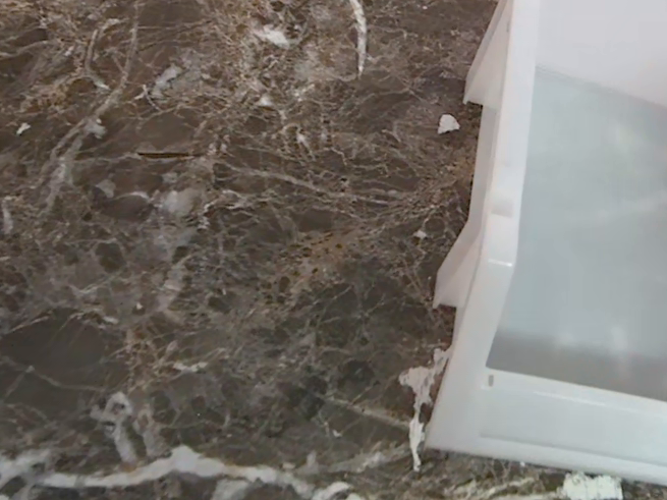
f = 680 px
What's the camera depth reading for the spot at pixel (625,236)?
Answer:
28.3 centimetres
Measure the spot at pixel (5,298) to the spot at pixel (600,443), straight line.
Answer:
19.7 centimetres
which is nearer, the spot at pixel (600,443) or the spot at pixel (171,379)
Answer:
the spot at pixel (600,443)
